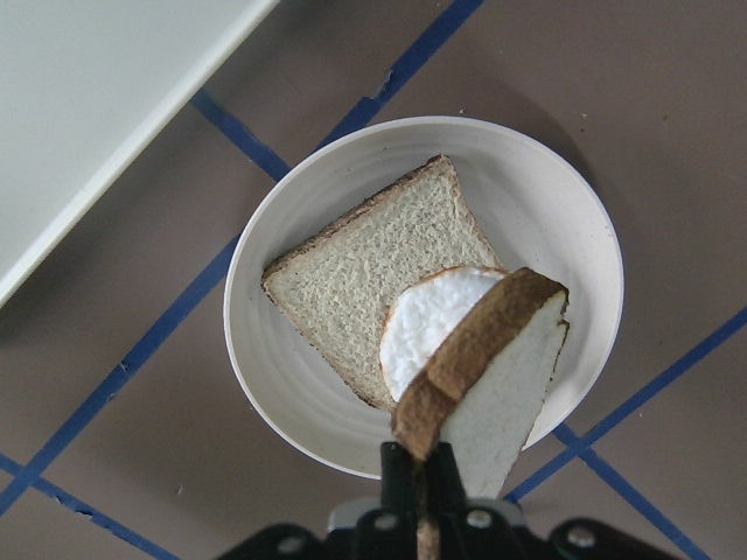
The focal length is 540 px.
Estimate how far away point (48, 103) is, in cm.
24.2
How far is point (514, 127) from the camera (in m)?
0.261
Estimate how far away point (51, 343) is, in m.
0.288
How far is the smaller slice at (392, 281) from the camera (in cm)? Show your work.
Real size: about 10.2 cm
Opposite edges: (317, 348), (470, 212)
Size in pixels = sqrt((470 - 317)^2 + (348 - 212)^2) = 205 px
Depth = focal length * real size / size in pixels = 540 * 10.2 / 205 = 26.9 cm
